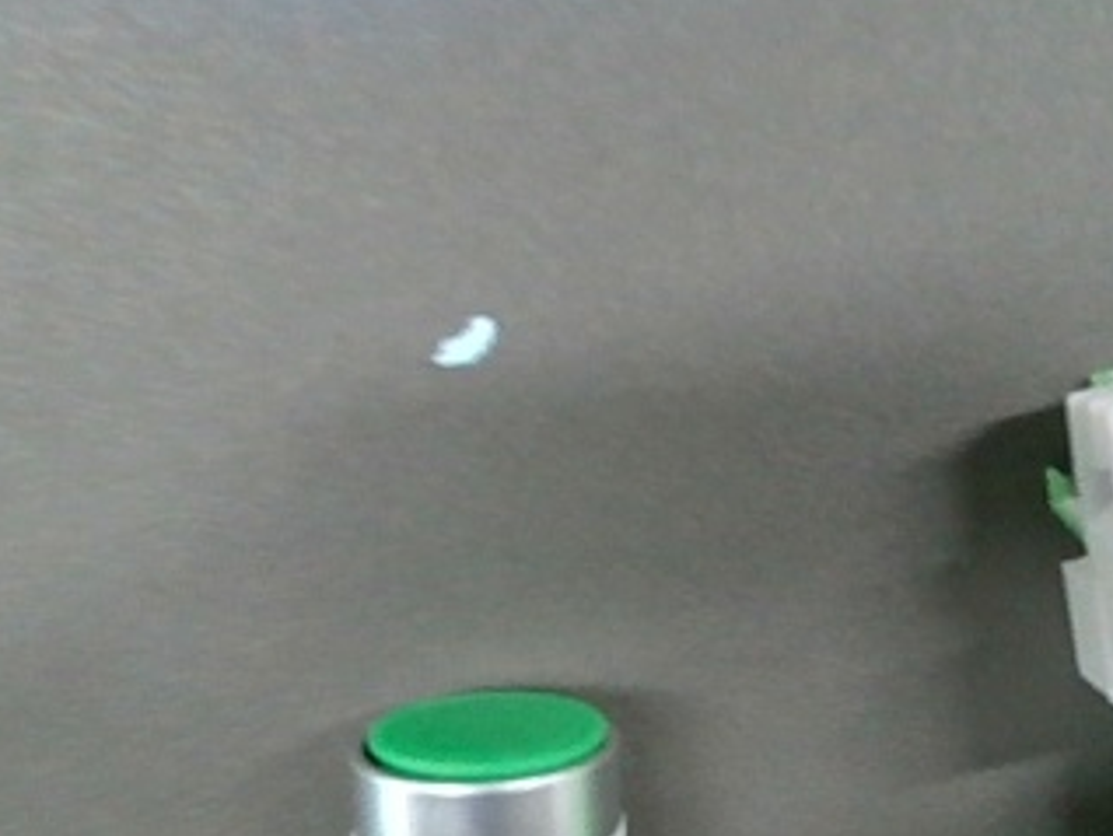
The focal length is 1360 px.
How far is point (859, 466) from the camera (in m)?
0.15
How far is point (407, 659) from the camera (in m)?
0.15
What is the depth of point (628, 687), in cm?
15.0
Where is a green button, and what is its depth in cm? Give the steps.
Position in the image: (470, 736)
Endpoints: (369, 736), (607, 736)
Apparent size = 607 − 369 = 238 px
Physical size ≈ 2.4 cm
Depth = focal length × physical size / apparent size = 1360 × 2.4 / 238 = 13.7 cm
